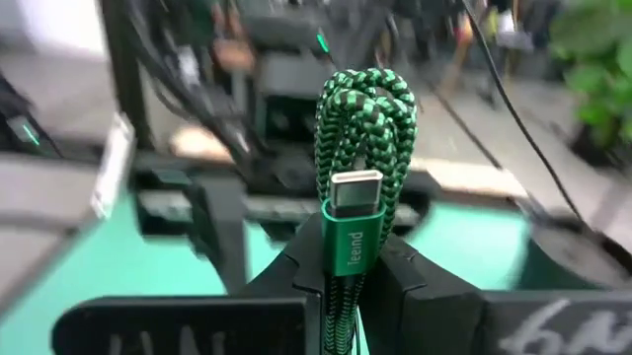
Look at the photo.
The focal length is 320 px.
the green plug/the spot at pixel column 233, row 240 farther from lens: spot at pixel column 233, row 240
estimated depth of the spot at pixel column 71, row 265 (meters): 0.385
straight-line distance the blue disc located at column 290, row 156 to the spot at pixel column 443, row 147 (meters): Blue disc not found
